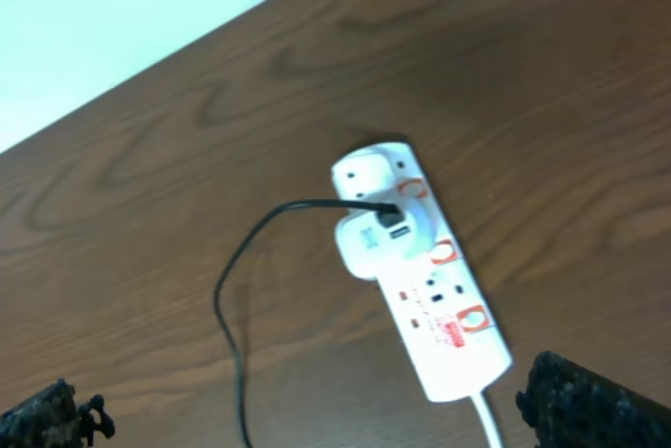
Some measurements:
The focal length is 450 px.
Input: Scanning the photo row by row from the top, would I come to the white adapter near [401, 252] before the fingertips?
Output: yes
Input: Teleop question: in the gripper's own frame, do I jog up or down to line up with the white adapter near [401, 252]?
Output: down
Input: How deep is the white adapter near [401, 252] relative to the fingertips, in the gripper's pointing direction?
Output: 222 mm
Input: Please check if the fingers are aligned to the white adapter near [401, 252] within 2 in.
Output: no
